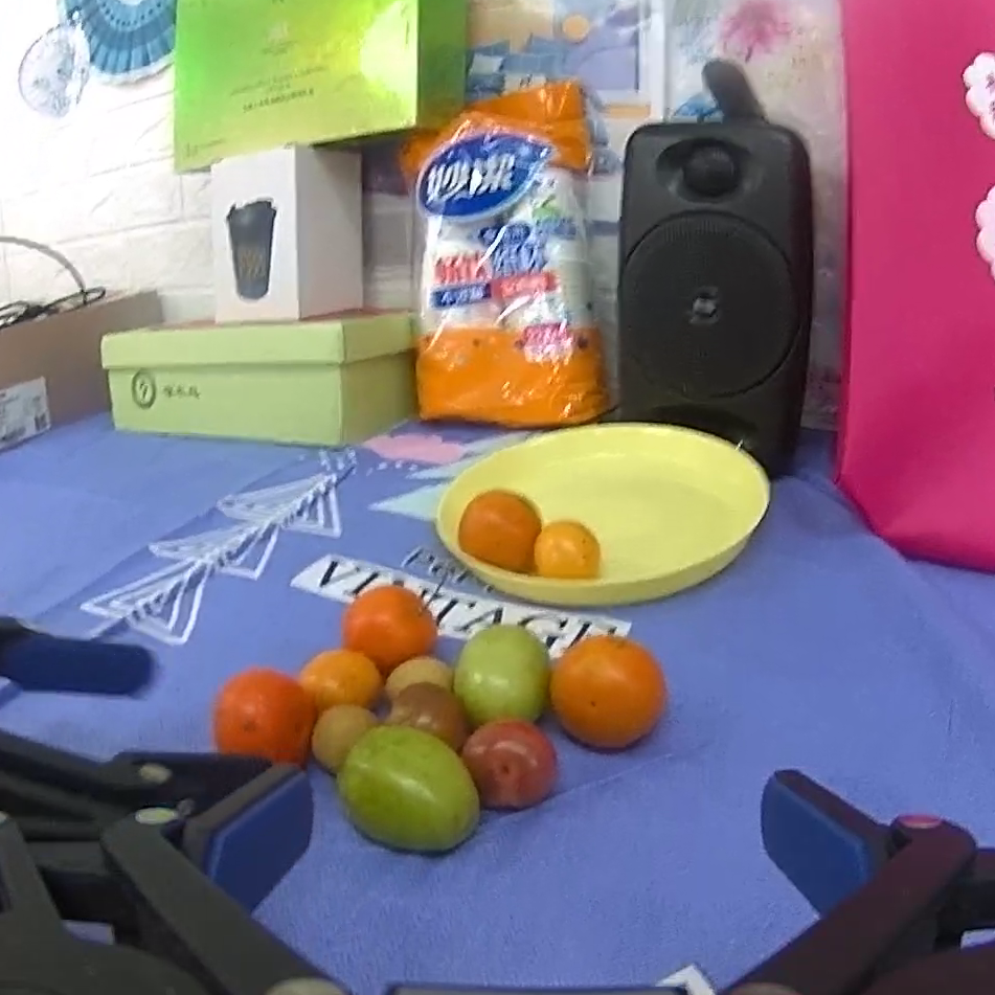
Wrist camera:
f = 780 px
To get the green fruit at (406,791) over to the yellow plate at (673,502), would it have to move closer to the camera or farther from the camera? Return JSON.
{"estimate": "farther"}
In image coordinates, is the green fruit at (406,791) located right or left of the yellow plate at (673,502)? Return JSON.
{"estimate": "left"}
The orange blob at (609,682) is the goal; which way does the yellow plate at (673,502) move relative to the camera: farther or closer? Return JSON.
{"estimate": "closer"}
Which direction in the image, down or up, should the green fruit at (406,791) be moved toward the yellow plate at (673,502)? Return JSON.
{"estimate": "up"}
